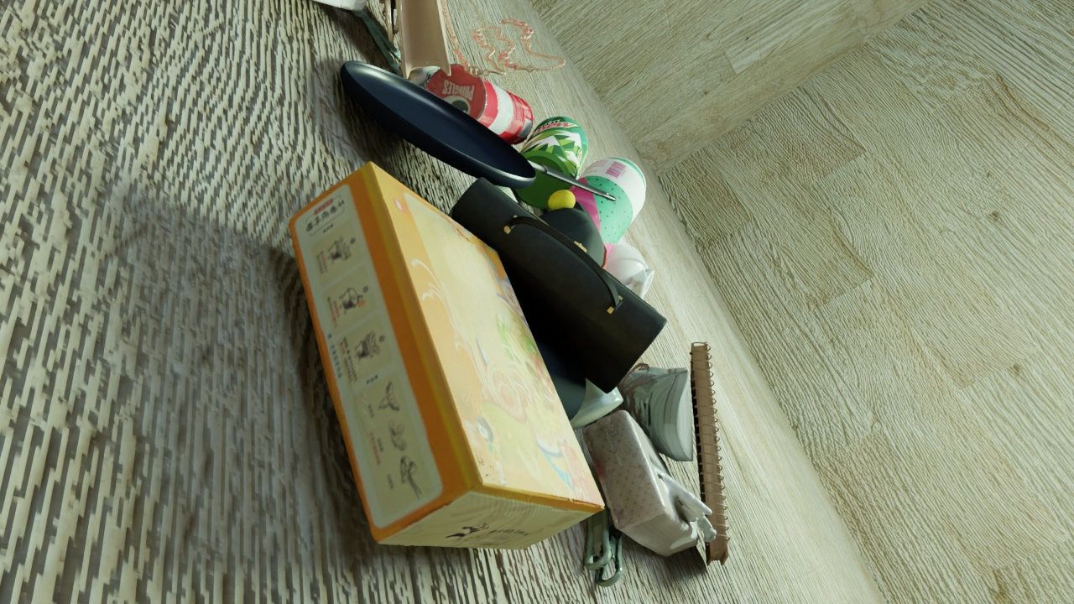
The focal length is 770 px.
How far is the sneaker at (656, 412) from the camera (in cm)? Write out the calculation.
Opposite edges: (677, 367), (677, 461)
Physical span across the line of sight ≈ 9.9 cm
Span in pixels = 461 - 367 = 94 px
Depth = focal length · physical span / span in pixels = 770 · 9.9 / 94 = 81.1 cm
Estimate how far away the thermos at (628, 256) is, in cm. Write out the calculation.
Opposite edges: (551, 196), (650, 286)
Physical span across the line of sight ≈ 18.4 cm
Span in pixels = √((650 - 551)² + (286 - 196)²) = 134 px
Depth = focal length · physical span / span in pixels = 770 · 18.4 / 134 = 105.7 cm
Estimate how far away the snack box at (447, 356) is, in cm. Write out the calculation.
Opposite edges: (364, 165), (522, 548)
Physical span across the line of sight ≈ 23.8 cm
Span in pixels = √((522 - 364)² + (548 - 165)²) = 414 px
Depth = focal length · physical span / span in pixels = 770 · 23.8 / 414 = 44.3 cm
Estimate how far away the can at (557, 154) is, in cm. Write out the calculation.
Opposite edges: (574, 120), (524, 202)
Physical span across the line of sight ≈ 13.1 cm
Span in pixels = √((574 - 524)² + (202 - 120)²) = 96 px
Depth = focal length · physical span / span in pixels = 770 · 13.1 / 96 = 105.1 cm
